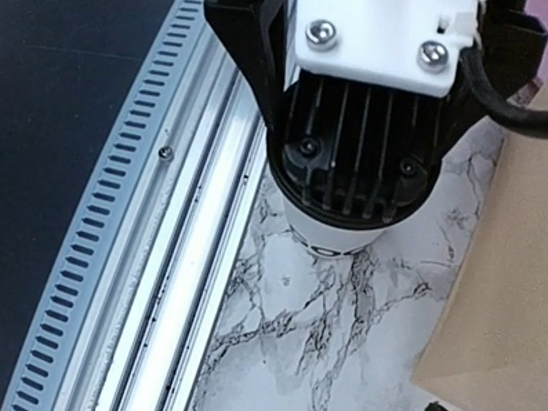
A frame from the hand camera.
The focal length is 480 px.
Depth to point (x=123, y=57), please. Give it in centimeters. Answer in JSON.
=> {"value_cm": 39.0}
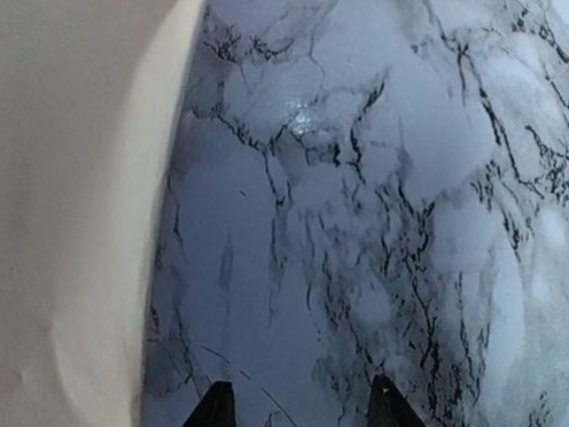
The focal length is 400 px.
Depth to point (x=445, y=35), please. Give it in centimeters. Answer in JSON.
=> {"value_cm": 10.3}
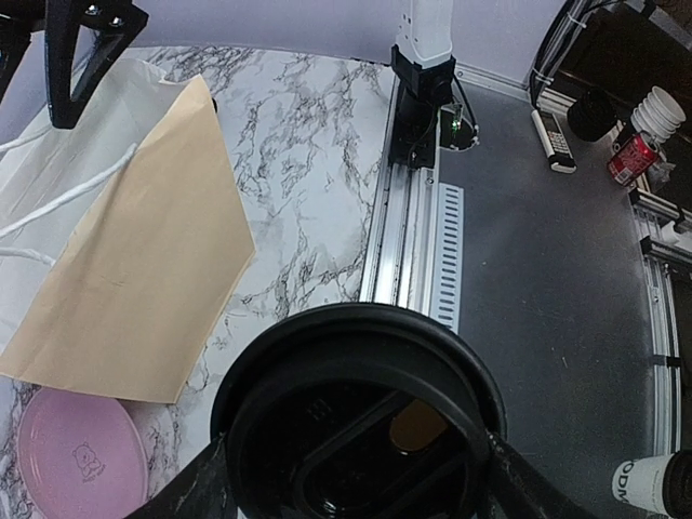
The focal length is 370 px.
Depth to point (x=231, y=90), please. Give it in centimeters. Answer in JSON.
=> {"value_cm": 55.4}
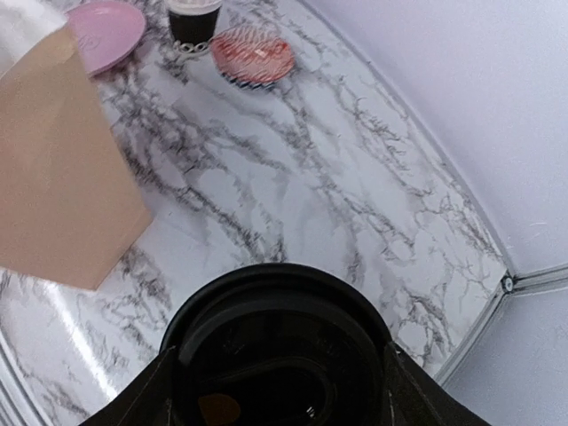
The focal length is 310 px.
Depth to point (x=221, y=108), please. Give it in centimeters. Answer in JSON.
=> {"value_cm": 40.9}
